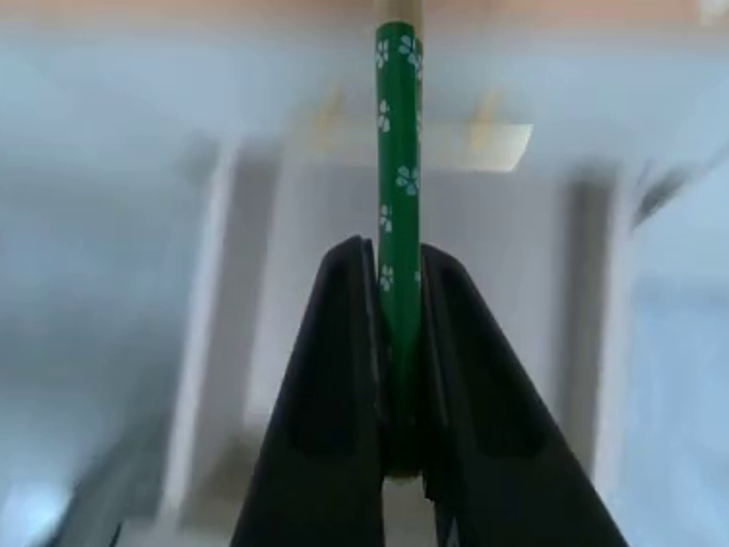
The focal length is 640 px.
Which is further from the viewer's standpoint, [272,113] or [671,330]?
[671,330]

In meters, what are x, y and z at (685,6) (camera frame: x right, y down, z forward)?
(0.135, -0.113, 0.272)

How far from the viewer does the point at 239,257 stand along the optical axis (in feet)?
1.946

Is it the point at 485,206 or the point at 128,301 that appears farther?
the point at 128,301

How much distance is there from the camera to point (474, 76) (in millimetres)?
396

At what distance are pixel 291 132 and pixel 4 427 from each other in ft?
2.989

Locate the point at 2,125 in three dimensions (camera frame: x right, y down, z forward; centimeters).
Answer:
(-34.8, -14.3, 59.9)

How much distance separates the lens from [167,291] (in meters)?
1.072

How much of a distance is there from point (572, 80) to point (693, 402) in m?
0.742

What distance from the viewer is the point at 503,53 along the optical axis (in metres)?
0.362

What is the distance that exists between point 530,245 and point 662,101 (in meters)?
0.266

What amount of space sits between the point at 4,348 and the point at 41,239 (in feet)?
0.679

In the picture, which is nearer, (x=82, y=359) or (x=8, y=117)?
(x=8, y=117)

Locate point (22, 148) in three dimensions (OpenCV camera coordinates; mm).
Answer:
(-373, -136, 677)

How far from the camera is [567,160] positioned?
1.756 feet

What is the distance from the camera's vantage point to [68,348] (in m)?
1.094

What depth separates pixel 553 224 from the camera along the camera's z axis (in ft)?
2.135

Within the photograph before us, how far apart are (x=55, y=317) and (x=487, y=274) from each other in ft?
2.662

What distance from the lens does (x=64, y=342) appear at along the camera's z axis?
3.599 ft

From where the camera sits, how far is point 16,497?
1.107 metres

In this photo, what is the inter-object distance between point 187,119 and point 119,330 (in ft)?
2.177
